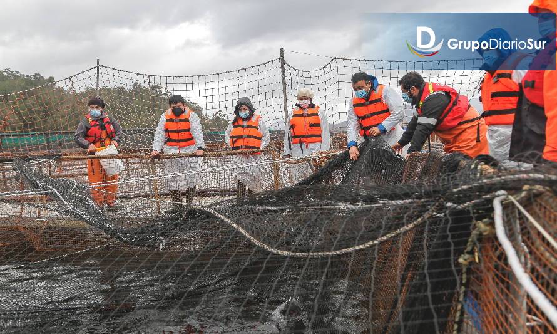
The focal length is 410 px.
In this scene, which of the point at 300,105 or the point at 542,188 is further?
the point at 300,105

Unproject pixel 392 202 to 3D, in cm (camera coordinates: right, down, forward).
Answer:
(57, 18, 205)

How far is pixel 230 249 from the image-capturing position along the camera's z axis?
2.78 metres

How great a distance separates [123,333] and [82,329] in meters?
0.35

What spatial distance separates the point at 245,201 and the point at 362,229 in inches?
43.0

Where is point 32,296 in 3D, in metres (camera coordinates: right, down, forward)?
(-1.76, 0.92, 2.93)

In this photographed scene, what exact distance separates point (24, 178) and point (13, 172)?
1.23m

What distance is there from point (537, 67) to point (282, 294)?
7.53 ft

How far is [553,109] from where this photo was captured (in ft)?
7.20

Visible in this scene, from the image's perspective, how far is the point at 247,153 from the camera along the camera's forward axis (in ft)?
19.8

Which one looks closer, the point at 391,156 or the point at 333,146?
the point at 391,156

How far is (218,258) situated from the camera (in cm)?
287

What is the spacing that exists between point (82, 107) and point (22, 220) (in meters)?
6.66

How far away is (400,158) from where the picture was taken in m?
4.16

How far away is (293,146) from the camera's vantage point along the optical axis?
269 inches

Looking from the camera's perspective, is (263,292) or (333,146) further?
(333,146)

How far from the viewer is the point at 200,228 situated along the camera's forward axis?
2848mm

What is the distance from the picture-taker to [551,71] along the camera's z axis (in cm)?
229

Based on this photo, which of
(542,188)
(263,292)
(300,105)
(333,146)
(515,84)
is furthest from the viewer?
(333,146)

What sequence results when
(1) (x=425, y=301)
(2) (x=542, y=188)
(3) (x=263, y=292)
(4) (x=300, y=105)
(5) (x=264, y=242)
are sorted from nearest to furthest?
(2) (x=542, y=188) < (1) (x=425, y=301) < (5) (x=264, y=242) < (3) (x=263, y=292) < (4) (x=300, y=105)

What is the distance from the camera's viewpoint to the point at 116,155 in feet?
18.3

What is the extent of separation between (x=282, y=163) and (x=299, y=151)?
1.14 m

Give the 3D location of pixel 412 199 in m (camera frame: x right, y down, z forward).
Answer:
(0.63, 0.15, 1.94)
